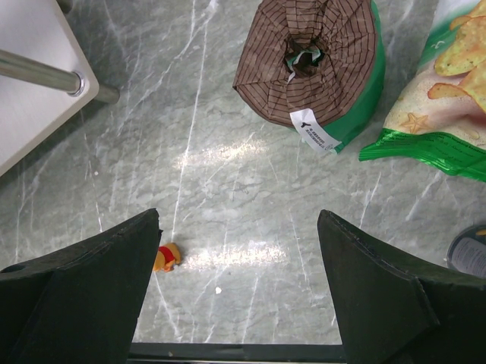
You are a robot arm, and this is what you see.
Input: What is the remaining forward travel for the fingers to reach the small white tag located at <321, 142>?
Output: about 4 inches
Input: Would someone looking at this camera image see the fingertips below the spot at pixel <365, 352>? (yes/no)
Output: no
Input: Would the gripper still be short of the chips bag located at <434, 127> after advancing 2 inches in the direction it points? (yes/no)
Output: yes
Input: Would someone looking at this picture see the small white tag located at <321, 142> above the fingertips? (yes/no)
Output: yes
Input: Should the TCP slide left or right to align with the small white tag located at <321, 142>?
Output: right
